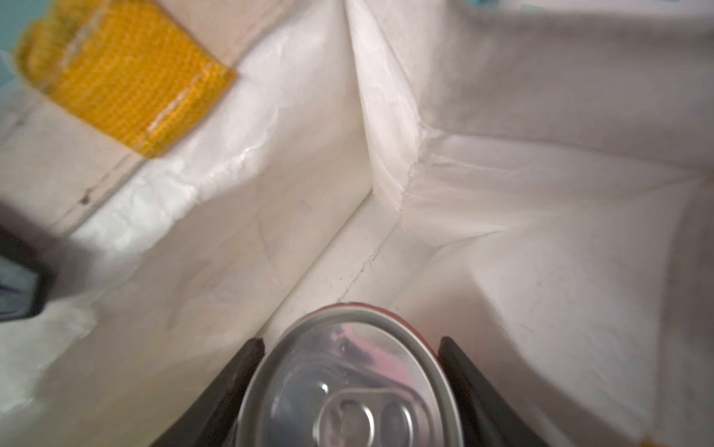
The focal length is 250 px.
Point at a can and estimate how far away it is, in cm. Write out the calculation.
Position in the image: (348, 385)
Opposite edges: (253, 375), (444, 375)
Span in the image = 444 - 253 = 191 px
Physical span: about 5.9 cm
Depth = focal length * physical span / span in the image = 250 * 5.9 / 191 = 7.7 cm
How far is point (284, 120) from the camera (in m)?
0.10
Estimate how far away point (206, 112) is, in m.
0.08
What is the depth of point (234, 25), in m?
0.07
